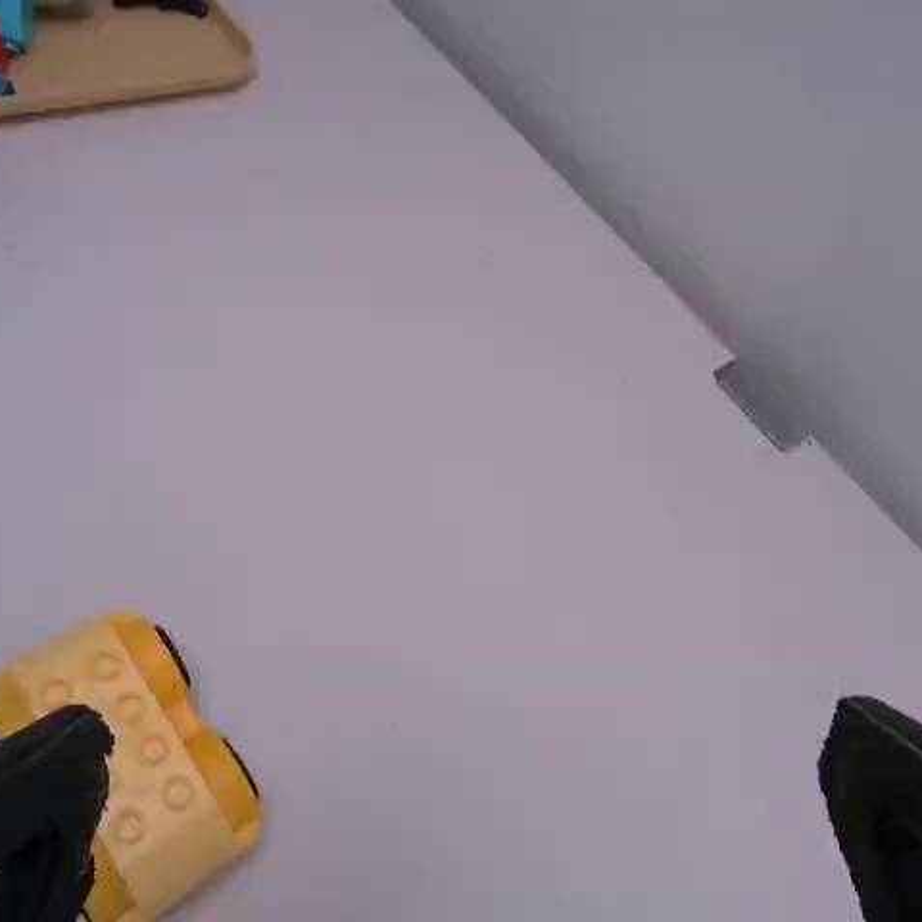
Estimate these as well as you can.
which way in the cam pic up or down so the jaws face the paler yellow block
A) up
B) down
B) down
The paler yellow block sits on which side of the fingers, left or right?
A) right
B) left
B) left
